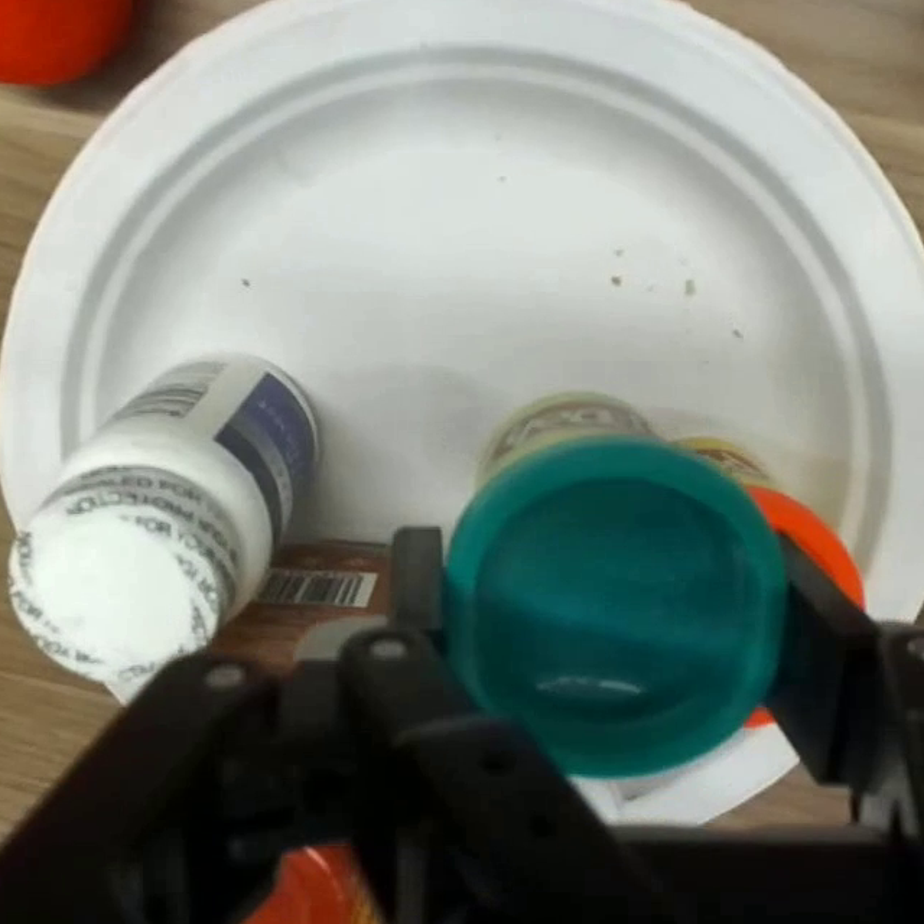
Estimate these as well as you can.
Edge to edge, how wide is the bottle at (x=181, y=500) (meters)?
0.044 m

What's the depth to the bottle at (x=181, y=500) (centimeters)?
19.2 cm

